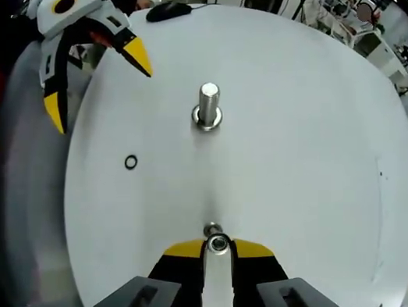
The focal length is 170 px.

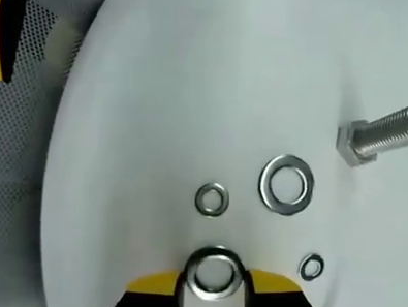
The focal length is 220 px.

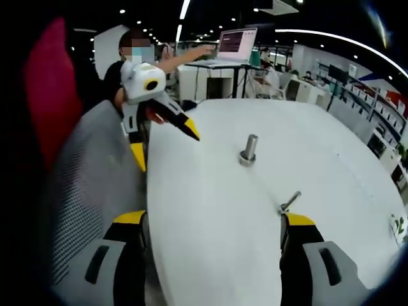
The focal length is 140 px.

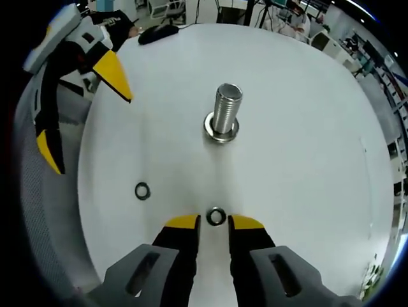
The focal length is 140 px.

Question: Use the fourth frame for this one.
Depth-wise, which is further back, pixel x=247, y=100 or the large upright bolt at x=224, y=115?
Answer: Pixel x=247, y=100.

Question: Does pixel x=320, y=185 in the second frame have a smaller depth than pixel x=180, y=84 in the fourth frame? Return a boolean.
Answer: True

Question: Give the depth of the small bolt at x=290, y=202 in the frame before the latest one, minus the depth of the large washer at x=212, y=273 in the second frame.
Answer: 5.5 cm.

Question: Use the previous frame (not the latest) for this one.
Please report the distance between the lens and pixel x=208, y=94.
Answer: Around 201.7 cm.

